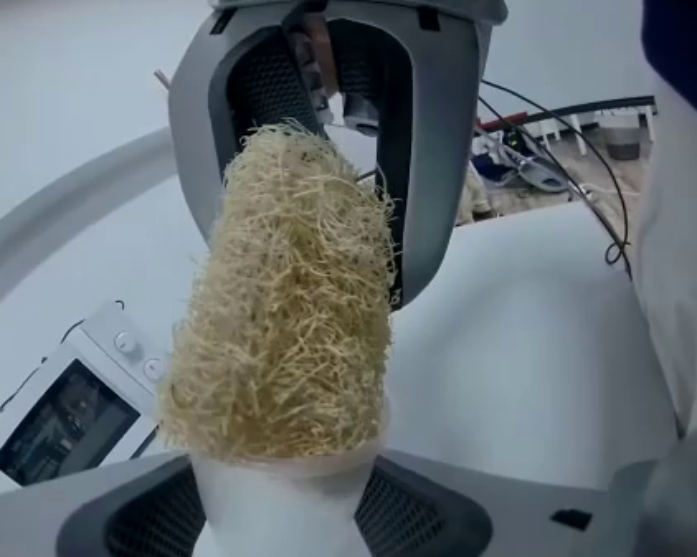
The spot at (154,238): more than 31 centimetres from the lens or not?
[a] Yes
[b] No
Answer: a
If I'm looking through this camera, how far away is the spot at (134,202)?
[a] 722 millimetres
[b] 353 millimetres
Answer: a
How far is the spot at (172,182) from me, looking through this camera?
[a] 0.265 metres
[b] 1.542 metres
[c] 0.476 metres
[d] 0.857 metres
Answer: d
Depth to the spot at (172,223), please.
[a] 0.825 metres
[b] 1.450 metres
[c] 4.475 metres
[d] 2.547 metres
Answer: a
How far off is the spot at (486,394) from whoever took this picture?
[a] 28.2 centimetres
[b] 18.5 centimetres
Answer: b
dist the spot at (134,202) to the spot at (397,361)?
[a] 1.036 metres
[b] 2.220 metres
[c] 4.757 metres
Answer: a
